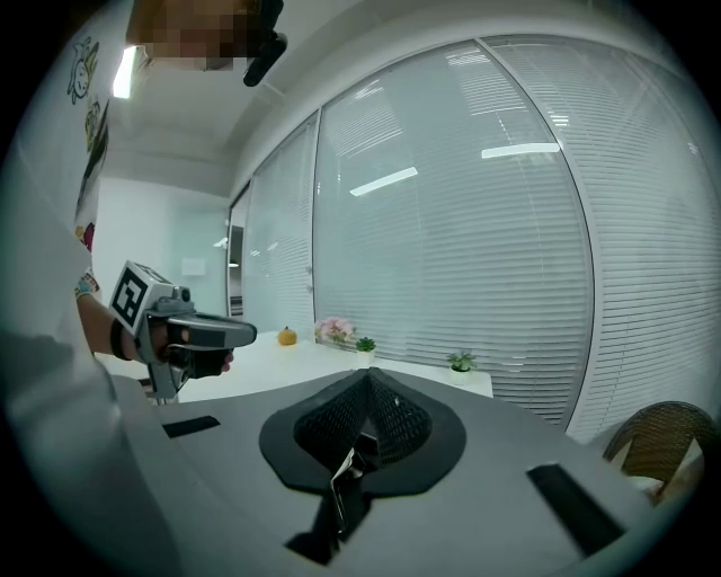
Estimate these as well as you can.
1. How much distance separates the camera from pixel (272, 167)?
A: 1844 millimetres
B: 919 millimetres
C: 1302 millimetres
C
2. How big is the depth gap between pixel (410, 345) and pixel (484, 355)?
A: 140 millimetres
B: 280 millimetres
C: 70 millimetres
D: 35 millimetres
A
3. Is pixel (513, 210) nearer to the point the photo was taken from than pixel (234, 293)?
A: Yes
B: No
A
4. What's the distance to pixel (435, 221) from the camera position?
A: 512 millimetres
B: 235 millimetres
A
